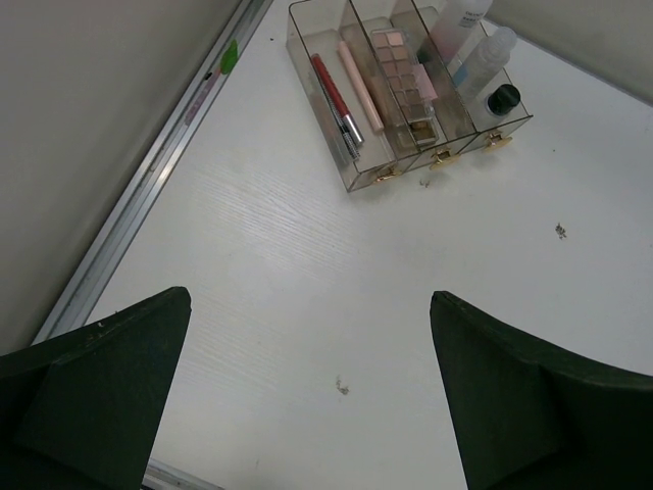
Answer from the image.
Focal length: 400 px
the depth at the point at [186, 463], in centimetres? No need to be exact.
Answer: roughly 40 cm
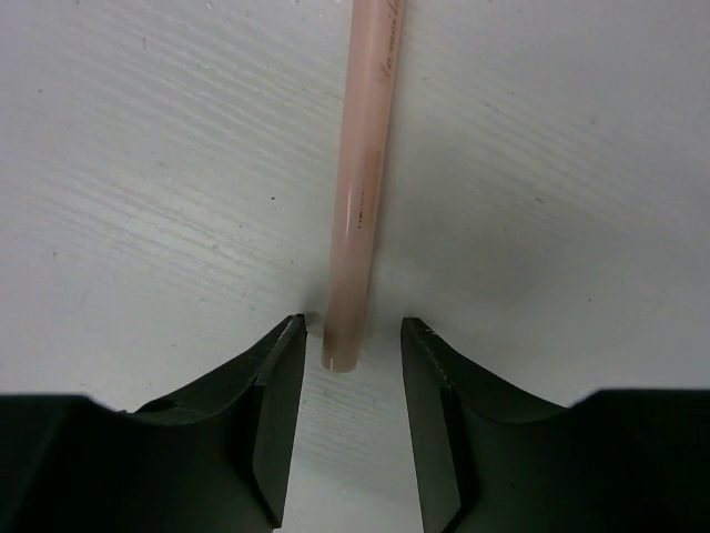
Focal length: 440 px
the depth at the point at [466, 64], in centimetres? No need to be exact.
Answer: roughly 12 cm
